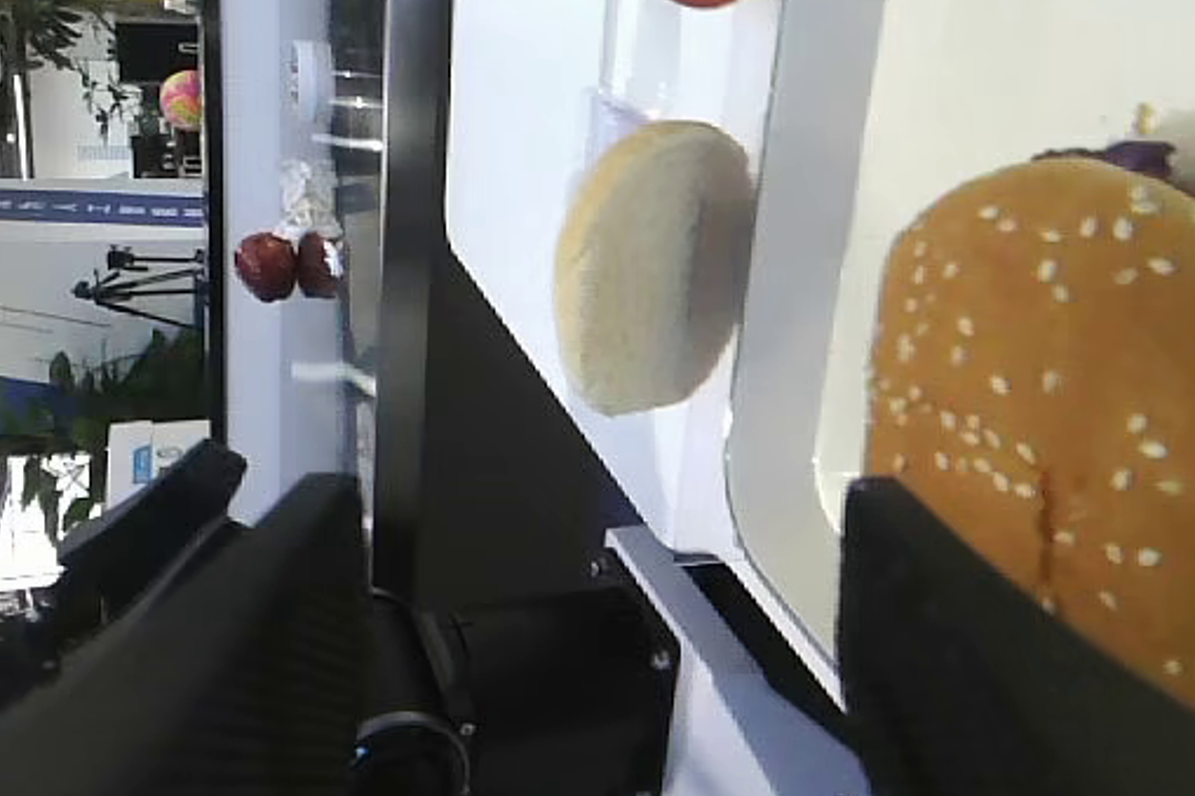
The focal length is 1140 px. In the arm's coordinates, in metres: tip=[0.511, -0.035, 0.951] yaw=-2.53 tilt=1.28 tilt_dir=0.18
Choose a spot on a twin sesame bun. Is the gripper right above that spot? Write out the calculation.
Twin sesame bun: at (1102, 395)
Where the gripper would land: (1126, 528)
Offset right in the image ≈ -0.004 m
Offset up in the image ≈ 0.016 m
Image right, in the arm's axes = (cos(yaw), sin(yaw)) = (cos(-2.53), sin(-2.53)) = (-0.819, -0.574)
Image up, in the arm's axes = (-sin(yaw), cos(yaw)) = (0.574, -0.819)
Move = offset right * image right + offset up * image up = -0.004 * (-0.819, -0.574) + 0.016 * (0.574, -0.819) = (0.012, -0.011) m
New position = tip + move = (0.511, -0.035) + (0.012, -0.011) = (0.523, -0.046) m
Length of the move = sqrt(0.012^2 + (-0.011)^2) = 0.016 m
Lined up (within 0.02 m)? 0.016 < 0.02, so yes
